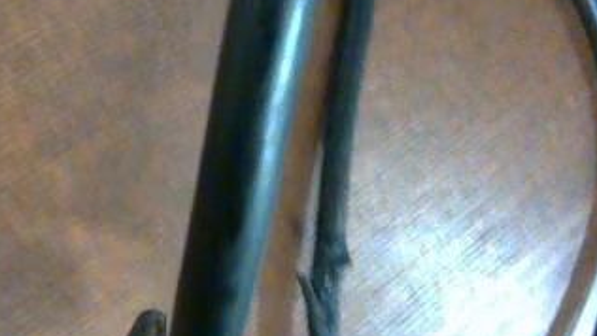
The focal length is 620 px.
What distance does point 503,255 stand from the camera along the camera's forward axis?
15.0 cm

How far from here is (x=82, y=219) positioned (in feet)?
0.349

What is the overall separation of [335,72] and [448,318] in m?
0.062

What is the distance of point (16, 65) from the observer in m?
0.097

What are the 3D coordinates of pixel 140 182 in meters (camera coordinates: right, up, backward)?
(-0.029, -0.003, -0.110)

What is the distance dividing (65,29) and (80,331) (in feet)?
0.180

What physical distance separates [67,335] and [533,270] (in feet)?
0.349

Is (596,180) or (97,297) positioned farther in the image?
(596,180)

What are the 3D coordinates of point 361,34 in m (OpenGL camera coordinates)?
(0.012, 0.026, -0.122)

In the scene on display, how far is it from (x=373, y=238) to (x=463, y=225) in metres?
0.023

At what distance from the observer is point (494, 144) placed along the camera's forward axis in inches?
5.65

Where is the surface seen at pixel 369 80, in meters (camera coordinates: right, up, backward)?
(0.014, 0.018, -0.127)

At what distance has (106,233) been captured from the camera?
4.28 inches

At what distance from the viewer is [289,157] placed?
0.122 m

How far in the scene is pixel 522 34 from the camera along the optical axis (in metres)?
0.142

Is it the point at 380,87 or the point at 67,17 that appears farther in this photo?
the point at 380,87

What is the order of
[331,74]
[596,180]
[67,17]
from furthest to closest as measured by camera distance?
[596,180], [331,74], [67,17]

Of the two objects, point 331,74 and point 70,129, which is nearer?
point 70,129

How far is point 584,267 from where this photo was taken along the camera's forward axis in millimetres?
161

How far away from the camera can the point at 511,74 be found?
0.142 m

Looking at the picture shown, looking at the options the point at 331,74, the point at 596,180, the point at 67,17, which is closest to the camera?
the point at 67,17

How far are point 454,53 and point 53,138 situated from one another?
84mm
